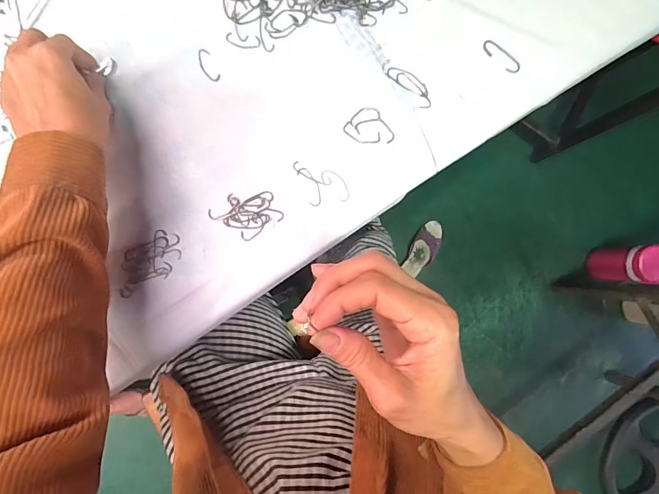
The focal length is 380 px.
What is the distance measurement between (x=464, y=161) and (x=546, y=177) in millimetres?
311

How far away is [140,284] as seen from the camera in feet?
1.228

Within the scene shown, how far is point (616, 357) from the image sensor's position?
127.2cm

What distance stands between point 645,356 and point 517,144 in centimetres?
81.5

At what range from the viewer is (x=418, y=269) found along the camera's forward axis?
1.199 meters

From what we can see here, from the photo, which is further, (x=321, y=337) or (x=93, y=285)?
(x=93, y=285)

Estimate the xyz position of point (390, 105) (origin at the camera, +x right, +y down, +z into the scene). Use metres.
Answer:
(0.064, -0.148, 0.407)

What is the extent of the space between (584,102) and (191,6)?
1.212 metres

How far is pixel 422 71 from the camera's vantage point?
0.415 m

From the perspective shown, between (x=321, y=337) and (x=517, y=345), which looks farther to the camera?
(x=517, y=345)

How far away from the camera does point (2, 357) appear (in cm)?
22.8

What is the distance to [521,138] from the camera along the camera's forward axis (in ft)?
4.134

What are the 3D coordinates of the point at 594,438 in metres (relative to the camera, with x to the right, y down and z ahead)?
(0.884, 0.639, 1.251)

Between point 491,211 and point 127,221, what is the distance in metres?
1.175

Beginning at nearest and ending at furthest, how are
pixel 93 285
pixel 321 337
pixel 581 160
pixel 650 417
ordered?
pixel 321 337, pixel 93 285, pixel 650 417, pixel 581 160

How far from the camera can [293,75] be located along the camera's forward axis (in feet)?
1.317

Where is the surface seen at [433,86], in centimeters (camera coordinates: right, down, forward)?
(11.1, -17.2, 41.6)

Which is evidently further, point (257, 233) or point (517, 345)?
point (517, 345)

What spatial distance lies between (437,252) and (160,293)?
98.0 cm

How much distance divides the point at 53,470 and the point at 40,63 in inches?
10.98

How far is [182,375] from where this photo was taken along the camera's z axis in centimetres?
43.0

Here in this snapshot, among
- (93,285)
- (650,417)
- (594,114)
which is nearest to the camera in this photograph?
(93,285)

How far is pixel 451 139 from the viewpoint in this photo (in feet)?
1.362
